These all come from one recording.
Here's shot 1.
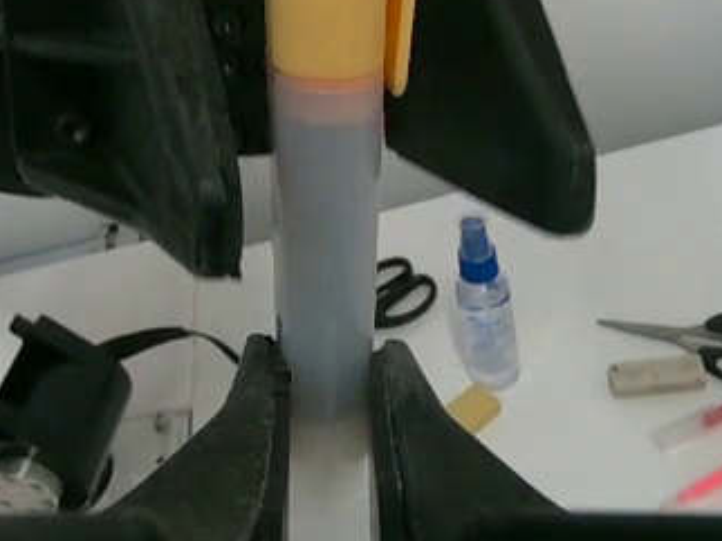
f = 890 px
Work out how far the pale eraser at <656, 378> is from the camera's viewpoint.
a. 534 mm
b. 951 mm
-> a
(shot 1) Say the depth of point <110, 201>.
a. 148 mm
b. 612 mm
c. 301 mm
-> a
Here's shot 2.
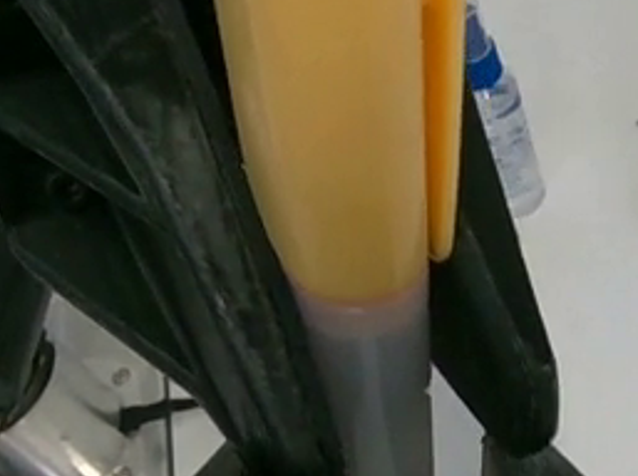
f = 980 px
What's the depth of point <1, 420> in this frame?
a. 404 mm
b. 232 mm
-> a
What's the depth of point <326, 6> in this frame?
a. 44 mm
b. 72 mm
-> b
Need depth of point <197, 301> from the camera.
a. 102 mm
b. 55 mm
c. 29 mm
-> a
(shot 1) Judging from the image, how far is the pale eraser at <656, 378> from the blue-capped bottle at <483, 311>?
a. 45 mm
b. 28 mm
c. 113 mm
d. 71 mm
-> c
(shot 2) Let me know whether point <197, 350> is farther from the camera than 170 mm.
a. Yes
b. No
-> b
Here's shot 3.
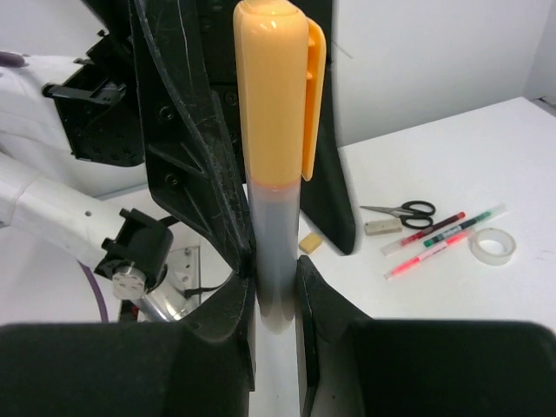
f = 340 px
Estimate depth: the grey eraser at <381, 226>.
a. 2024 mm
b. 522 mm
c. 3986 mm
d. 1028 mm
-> b
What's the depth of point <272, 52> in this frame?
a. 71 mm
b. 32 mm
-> a
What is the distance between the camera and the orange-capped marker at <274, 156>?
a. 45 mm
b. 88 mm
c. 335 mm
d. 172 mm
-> b
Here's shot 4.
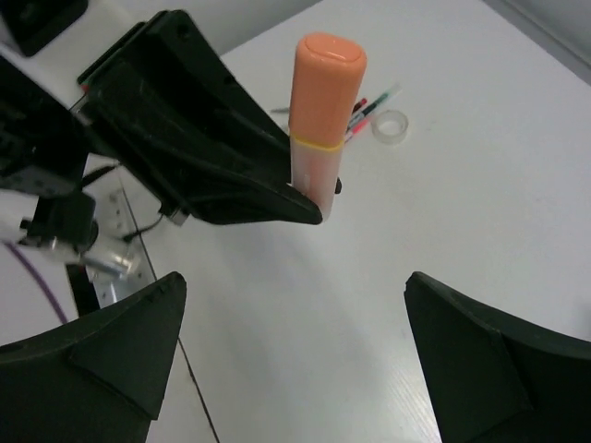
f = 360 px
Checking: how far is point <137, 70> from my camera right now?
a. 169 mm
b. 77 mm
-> a
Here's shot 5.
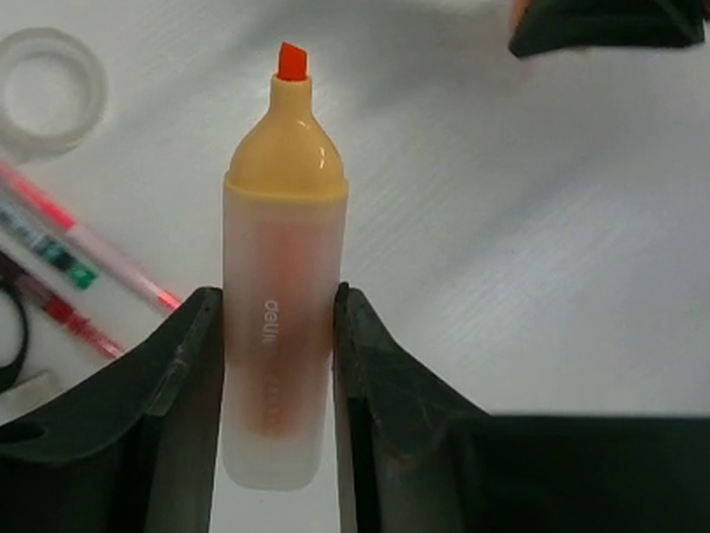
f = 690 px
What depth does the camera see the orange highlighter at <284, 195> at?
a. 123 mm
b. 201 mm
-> a
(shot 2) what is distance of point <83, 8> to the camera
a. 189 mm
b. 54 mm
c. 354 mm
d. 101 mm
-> d
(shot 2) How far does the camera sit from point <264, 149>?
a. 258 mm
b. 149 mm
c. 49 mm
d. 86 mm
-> d
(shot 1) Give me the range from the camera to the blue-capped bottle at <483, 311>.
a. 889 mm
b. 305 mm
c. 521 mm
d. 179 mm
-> c
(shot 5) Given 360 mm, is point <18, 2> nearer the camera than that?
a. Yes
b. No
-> a
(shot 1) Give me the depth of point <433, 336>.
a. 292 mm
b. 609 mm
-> b
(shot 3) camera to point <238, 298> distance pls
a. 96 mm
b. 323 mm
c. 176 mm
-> a
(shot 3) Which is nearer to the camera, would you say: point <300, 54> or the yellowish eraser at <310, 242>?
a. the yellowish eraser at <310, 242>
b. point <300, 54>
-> b
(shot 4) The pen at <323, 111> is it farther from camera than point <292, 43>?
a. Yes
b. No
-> b
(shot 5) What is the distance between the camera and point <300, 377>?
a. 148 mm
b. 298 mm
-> a
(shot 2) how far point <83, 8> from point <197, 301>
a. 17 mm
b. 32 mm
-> b
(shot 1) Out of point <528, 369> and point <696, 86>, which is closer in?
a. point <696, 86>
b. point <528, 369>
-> b
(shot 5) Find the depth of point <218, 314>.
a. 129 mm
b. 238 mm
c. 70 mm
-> a
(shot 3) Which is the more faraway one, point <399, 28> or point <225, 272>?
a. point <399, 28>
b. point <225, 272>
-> a
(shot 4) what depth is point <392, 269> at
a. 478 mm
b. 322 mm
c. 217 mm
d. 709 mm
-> a
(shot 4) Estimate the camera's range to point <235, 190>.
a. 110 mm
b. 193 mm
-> b
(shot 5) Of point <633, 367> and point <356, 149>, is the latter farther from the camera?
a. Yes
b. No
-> b
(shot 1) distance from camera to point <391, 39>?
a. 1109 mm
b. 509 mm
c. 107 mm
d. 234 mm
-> c
